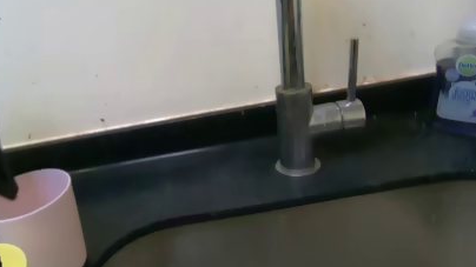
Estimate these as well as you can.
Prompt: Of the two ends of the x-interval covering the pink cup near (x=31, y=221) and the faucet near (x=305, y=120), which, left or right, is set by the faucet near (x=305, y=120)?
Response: Right

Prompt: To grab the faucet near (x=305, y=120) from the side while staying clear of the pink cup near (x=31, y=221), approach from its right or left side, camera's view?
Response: Right

